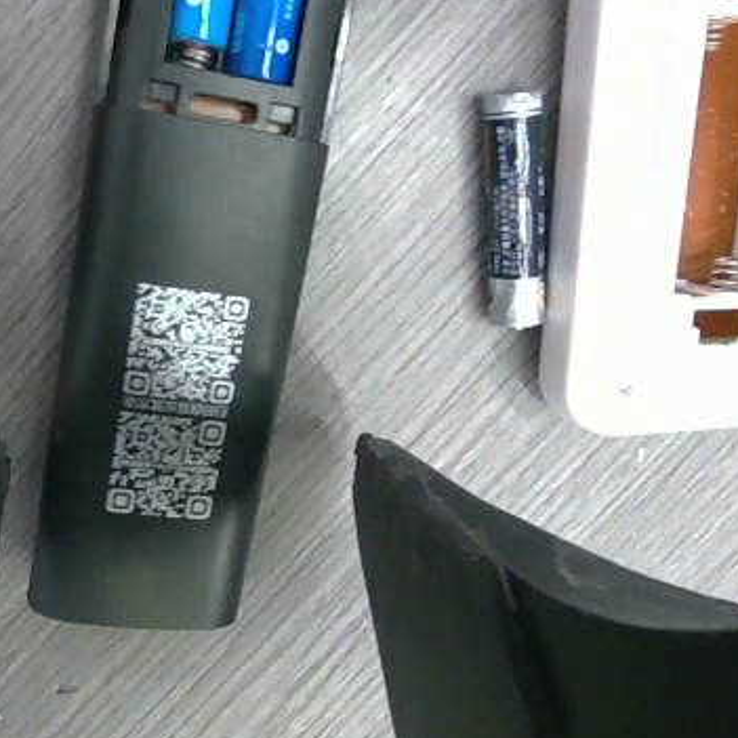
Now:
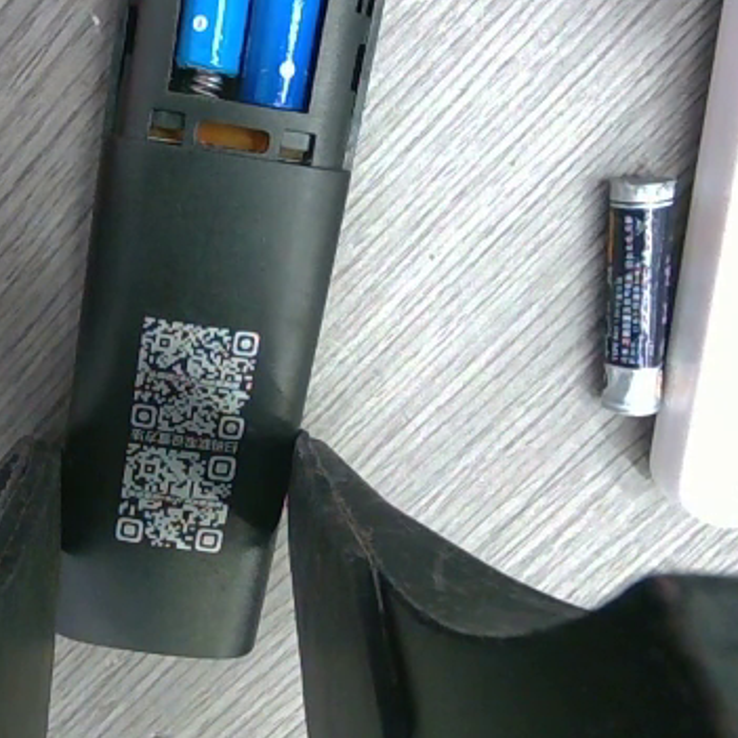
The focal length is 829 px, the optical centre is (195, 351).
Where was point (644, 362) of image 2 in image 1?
[525, 272]
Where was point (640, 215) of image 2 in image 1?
[510, 124]
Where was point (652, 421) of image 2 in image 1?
[538, 337]
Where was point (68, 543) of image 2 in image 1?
on the gripper
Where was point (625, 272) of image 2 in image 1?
[500, 182]
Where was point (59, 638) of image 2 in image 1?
on the gripper
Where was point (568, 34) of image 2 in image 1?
out of view
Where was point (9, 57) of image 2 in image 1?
out of view
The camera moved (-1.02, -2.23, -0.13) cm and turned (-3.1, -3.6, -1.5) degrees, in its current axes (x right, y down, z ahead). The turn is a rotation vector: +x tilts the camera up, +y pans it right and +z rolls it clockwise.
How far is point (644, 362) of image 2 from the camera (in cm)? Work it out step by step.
In image 1: (525, 272)
Lens distortion: small
With the camera's turn undone = (525, 272) rotated by (3.1, 3.6, 1.5) degrees = (592, 233)
Shift in y = 233 - 362 = -129 px
Pixels from centre = 233 - 351 = -118 px
Depth = (focal length × move down - pixels from centre × move ahead) / shift = (829 × (-2.23) - (-118) × (-0.13)) / (-129) = (-1848.67 - 15.34) / (-129) = -1864.01 / (-129) = 14.4 cm
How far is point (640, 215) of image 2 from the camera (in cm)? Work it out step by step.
In image 1: (510, 124)
Lens distortion: small
With the camera's turn undone = (510, 124) rotated by (3.1, 3.6, 1.5) degrees = (584, 78)
Shift in y = 78 - 215 = -137 px
Pixels from centre = 78 - 351 = -273 px
Depth = (focal length × move down - pixels from centre × move ahead) / shift = (829 × (-2.23) - (-273) × (-0.13)) / (-137) = (-1848.67 - 35.49) / (-137) = -1884.16 / (-137) = 13.8 cm
